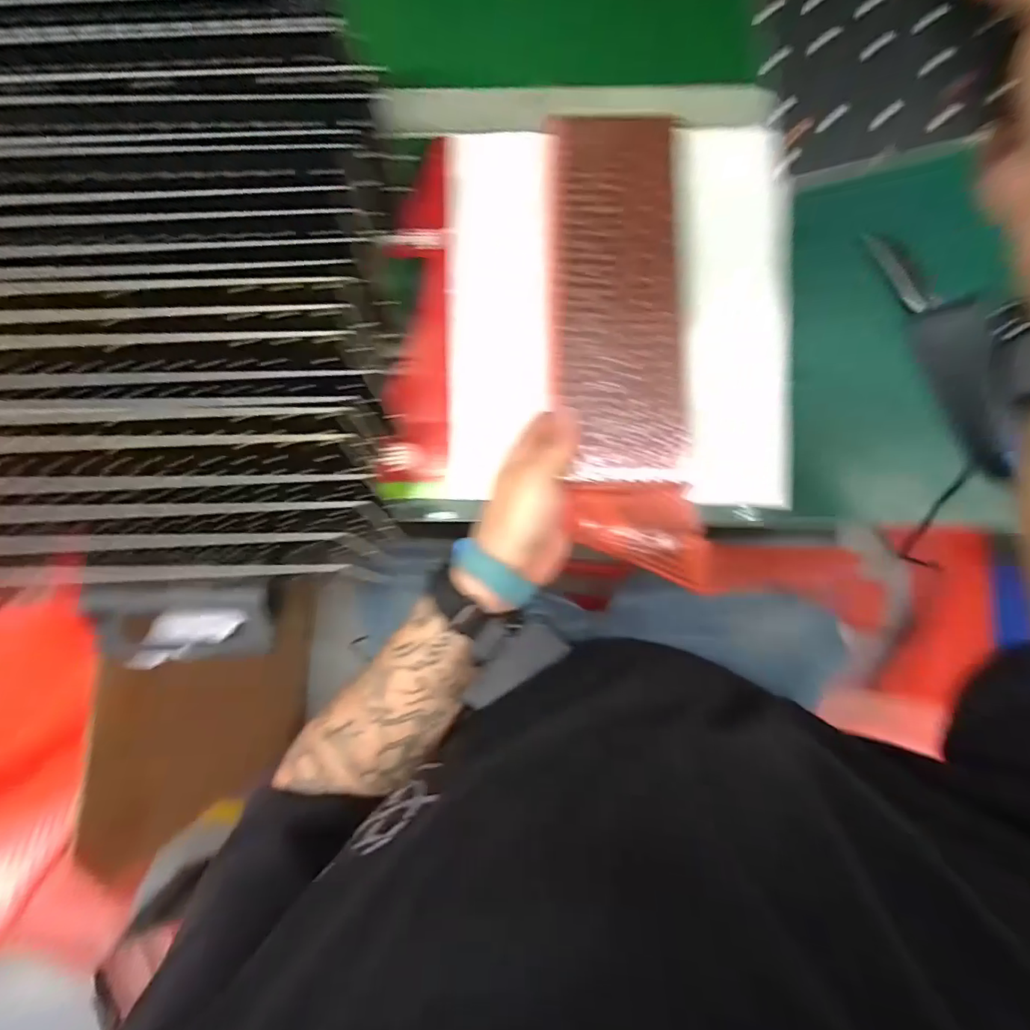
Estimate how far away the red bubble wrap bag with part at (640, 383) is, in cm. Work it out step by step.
Edge pixels: (604, 117), (640, 566)
True size ≈ 31.8 cm
Size in the image = √((640 - 604)² + (566 - 117)²) = 450 px
Focal length ≈ 510 px
Distance = focal length · true size / size in the image = 510 · 31.8 / 450 = 36.0 cm
